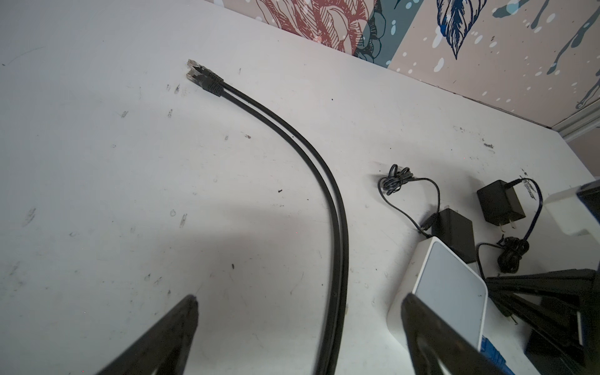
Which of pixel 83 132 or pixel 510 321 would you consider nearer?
pixel 83 132

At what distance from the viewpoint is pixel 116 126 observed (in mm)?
203

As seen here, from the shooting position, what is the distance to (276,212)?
0.209 meters

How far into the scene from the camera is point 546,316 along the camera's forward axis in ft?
0.661

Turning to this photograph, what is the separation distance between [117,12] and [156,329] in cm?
38.3

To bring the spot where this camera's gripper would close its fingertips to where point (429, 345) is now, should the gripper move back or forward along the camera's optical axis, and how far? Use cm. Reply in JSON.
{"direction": "back", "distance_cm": 1.9}

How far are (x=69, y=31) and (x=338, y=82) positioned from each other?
1.153 feet

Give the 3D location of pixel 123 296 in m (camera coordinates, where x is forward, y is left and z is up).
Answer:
(0.145, 0.121, -0.073)

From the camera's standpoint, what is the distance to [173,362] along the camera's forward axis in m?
0.079

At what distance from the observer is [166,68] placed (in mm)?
258

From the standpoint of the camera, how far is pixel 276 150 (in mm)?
247

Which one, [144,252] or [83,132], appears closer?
[144,252]

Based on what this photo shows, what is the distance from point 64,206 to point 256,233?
14.6cm

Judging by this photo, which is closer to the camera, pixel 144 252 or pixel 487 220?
pixel 144 252

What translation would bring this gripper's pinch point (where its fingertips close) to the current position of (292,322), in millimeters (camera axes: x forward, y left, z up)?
(74, 4, -53)

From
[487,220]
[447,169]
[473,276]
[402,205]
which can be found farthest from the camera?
[447,169]

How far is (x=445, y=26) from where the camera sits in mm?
425

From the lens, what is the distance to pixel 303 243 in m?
0.202

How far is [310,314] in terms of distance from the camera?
0.175 metres

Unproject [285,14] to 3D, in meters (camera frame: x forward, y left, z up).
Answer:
(0.409, 0.026, 0.306)

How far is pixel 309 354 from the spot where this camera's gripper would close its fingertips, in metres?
0.098

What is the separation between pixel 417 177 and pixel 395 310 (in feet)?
0.594

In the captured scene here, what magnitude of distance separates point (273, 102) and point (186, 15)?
0.198 m

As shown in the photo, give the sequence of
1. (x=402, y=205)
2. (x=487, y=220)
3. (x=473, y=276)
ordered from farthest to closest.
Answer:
(x=487, y=220) > (x=402, y=205) > (x=473, y=276)

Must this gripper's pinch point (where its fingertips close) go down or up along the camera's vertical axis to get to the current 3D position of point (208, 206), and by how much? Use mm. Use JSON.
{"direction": "up", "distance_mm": 31}

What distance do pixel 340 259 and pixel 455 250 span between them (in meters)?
0.129

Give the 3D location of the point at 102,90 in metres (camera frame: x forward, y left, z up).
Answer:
(0.217, 0.203, 0.089)
